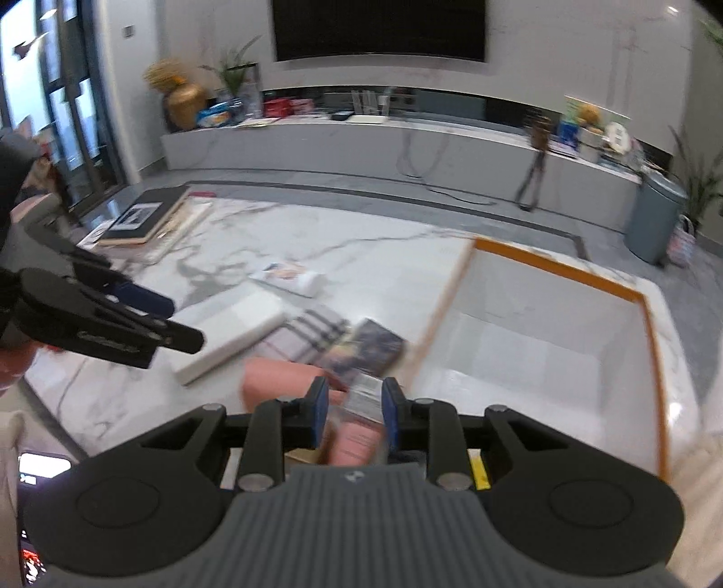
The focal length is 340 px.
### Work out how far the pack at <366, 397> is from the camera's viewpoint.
0.286 metres.

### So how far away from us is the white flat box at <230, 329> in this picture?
0.375 metres.

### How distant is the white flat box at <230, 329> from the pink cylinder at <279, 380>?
0.119 metres.

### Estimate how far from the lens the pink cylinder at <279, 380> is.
0.293 metres.

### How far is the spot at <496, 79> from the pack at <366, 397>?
1.763 metres.

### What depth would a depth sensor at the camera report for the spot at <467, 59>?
1.272 metres.

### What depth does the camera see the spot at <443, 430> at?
0.077 metres.

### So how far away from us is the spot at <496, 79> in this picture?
1.342 metres.

